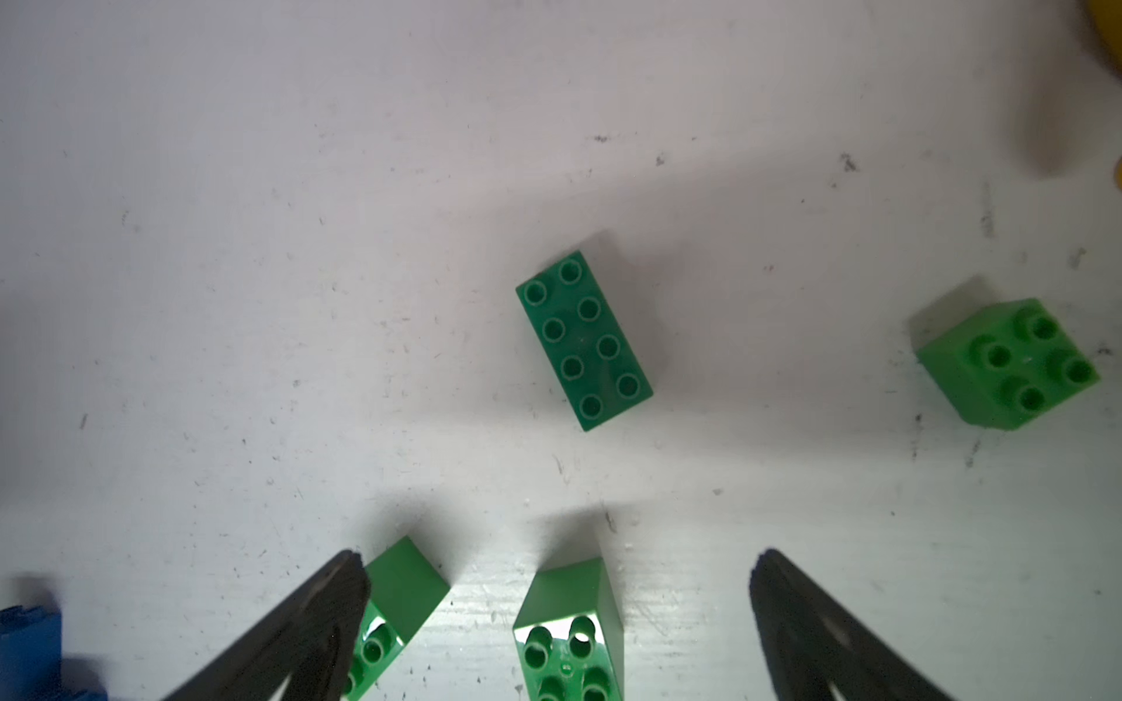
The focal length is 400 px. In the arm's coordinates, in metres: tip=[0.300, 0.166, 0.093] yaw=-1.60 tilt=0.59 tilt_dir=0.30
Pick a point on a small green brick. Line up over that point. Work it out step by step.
Small green brick: pixel (567, 624)
Where the gripper would land: (598, 485)
Gap right in the image ≈ -0.007 m
Gap up in the image ≈ -0.036 m
Image right, in the arm's axes = (cos(yaw), sin(yaw)) = (cos(-1.60), sin(-1.60)) = (-0.029, -1.000)
Image up, in the arm's axes = (-sin(yaw), cos(yaw)) = (1.000, -0.029)
Move = gap right × image right + gap up × image up = -0.007 × (-0.029, -1.000) + (-0.036) × (1.000, -0.029) = (-0.036, 0.008) m
New position = tip + move = (0.300, 0.166) + (-0.036, 0.008) = (0.264, 0.174) m
Distance to move = √((-0.036)² + 0.008²) = 0.037 m
Lined up before the move (within 0.02 m)? 0.037 ≥ 0.02, so no
